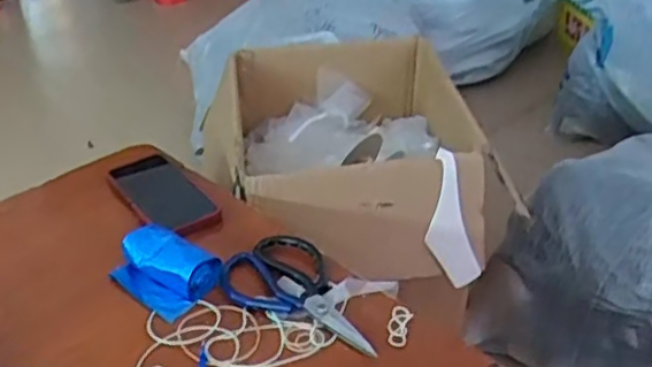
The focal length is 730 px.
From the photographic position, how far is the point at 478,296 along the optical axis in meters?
1.14

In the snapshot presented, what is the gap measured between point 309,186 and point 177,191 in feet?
0.56

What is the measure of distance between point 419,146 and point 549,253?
0.883 feet

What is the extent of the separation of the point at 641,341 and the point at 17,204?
0.79 meters

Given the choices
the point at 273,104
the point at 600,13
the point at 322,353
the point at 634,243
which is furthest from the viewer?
the point at 600,13

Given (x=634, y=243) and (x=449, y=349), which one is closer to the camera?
(x=449, y=349)

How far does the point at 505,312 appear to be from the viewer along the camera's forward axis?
1.12 meters

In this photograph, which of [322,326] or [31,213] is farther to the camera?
[31,213]

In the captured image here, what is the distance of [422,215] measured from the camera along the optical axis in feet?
3.06

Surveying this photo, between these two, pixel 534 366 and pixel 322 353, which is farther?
pixel 534 366

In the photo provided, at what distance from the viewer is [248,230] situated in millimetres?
845

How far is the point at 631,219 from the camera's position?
0.98 meters

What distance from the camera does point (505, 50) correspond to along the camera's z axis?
2.03 m

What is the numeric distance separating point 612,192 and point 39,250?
76.4cm

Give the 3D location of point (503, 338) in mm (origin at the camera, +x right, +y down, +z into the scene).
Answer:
(275, 241, 1134)

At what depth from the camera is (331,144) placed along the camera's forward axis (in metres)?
1.27

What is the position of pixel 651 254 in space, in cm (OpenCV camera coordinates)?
(41.9, 9.2, 94.0)

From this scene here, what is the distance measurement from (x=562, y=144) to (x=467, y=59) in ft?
1.28

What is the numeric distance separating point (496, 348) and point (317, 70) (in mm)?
544

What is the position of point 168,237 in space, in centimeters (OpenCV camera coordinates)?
(-16.2, 5.5, 74.8)

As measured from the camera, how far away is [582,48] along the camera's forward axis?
1.73m

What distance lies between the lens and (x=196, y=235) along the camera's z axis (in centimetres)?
82.7

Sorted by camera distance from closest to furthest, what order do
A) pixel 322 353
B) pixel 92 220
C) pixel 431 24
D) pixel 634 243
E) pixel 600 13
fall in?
pixel 322 353 → pixel 92 220 → pixel 634 243 → pixel 600 13 → pixel 431 24
